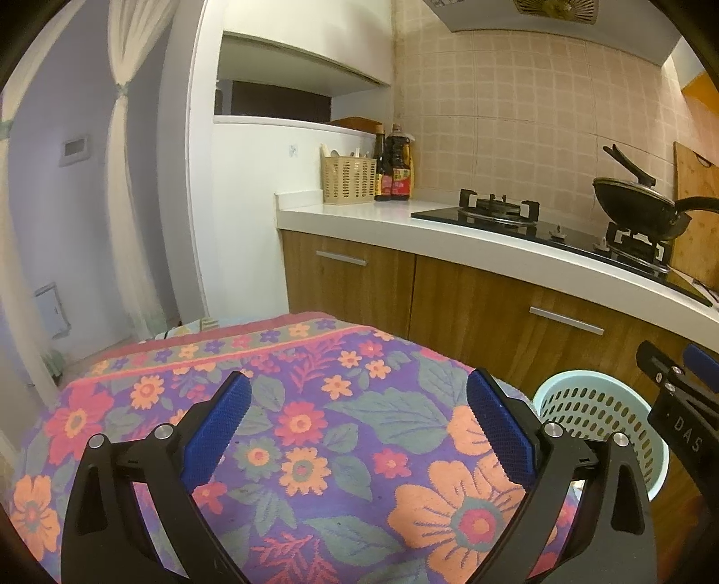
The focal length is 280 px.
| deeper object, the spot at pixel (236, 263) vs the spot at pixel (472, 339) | the spot at pixel (236, 263) |
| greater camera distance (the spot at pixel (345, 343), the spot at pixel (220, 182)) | the spot at pixel (220, 182) |
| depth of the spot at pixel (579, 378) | 0.33 m |
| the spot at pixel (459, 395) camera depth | 0.25 m |
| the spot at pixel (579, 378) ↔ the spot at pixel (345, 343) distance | 0.39 m |
